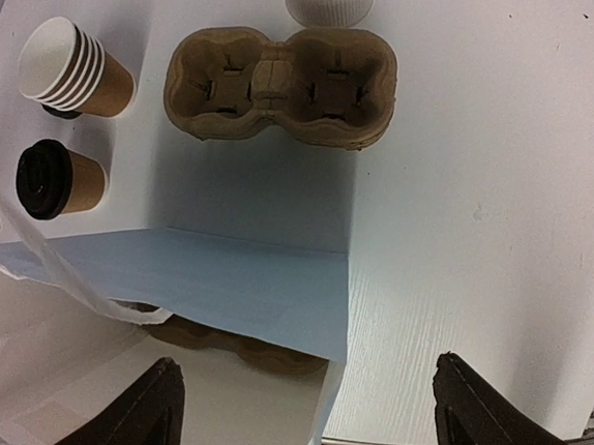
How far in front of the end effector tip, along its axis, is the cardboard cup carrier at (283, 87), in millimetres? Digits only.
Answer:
250
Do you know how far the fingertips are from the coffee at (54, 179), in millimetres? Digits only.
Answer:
342
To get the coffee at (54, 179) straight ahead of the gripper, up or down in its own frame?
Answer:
down
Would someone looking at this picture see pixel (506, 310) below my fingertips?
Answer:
no
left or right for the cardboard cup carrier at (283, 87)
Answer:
left
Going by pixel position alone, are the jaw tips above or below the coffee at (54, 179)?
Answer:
below
